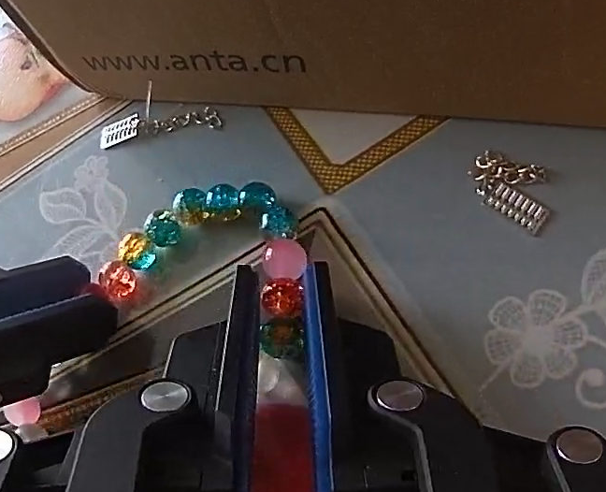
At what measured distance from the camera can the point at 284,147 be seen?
0.515 feet

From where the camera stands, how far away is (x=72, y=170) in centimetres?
17.7

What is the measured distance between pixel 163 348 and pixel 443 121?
92 mm

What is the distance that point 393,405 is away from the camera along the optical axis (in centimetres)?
8.3

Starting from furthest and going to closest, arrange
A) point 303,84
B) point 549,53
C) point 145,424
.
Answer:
point 303,84 > point 549,53 > point 145,424

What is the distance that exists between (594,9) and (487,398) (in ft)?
0.268

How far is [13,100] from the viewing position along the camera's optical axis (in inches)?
8.01

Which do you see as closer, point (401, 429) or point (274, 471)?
point (401, 429)

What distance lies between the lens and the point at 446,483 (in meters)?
0.068

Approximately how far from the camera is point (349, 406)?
85 millimetres

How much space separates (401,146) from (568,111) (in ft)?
0.144

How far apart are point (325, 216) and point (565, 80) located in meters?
0.067

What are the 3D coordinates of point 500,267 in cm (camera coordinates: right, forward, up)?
(4.5, 12.6, -0.6)

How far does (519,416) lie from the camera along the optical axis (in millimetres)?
111

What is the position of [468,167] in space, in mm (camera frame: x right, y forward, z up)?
(41, 138, 19)

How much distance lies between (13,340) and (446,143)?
4.42 inches

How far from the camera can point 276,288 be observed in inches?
5.22

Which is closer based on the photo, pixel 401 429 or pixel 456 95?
pixel 401 429

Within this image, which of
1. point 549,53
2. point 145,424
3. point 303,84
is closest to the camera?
point 145,424

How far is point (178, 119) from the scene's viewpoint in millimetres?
172

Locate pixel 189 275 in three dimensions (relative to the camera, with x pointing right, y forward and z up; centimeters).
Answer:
(-2.9, 14.8, -0.8)

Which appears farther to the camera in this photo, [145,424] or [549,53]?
[549,53]
